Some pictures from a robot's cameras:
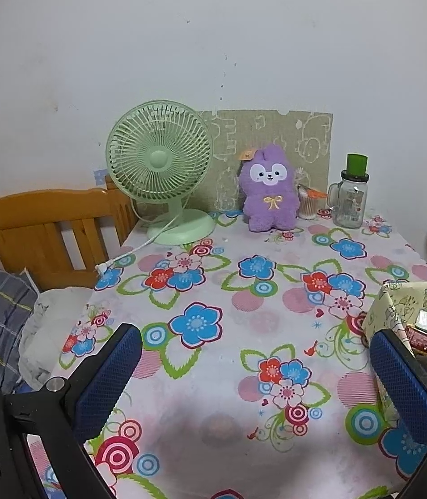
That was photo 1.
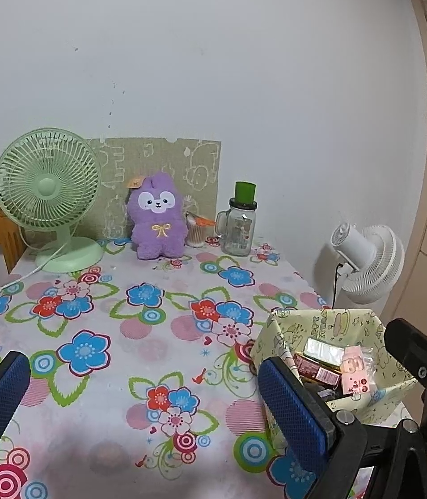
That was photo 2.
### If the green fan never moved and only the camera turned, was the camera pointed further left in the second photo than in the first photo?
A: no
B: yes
A

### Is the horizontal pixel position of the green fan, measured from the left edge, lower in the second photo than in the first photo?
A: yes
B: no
A

